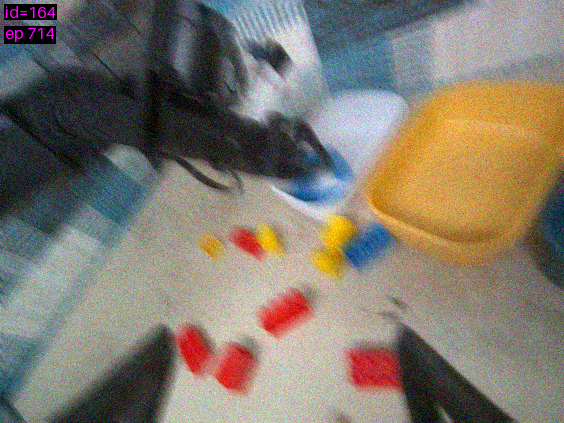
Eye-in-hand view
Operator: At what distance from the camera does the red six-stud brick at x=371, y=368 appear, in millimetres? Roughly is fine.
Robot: Around 250 millimeters.
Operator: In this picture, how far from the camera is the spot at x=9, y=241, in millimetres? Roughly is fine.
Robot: 569 millimeters from the camera.
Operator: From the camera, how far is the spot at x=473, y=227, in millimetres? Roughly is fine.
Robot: That's 291 millimeters.
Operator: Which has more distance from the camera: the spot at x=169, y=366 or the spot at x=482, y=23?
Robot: The spot at x=482, y=23 is more distant.
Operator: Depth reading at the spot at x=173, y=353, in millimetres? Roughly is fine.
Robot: Roughly 96 millimeters.
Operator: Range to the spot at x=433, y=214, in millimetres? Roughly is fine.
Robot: 323 millimeters or so.
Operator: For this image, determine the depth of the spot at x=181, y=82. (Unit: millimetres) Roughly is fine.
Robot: Depth: 201 millimeters.
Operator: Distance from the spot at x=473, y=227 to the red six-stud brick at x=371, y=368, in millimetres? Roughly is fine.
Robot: Best guess: 202 millimeters.
